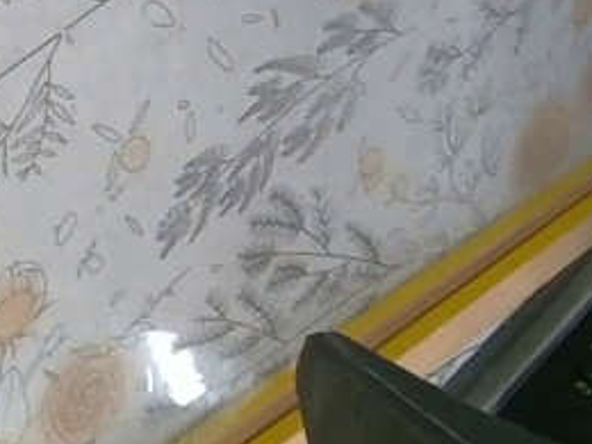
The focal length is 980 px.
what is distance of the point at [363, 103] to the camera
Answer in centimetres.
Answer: 30.2 centimeters
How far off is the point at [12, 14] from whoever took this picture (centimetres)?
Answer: 19.8 centimeters
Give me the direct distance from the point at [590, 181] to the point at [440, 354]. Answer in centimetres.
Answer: 10.9 centimeters
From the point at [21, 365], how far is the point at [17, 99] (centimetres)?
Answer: 6.5 centimeters
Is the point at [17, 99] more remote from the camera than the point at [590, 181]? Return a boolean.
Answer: false
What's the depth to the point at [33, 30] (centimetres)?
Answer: 20.3 centimeters
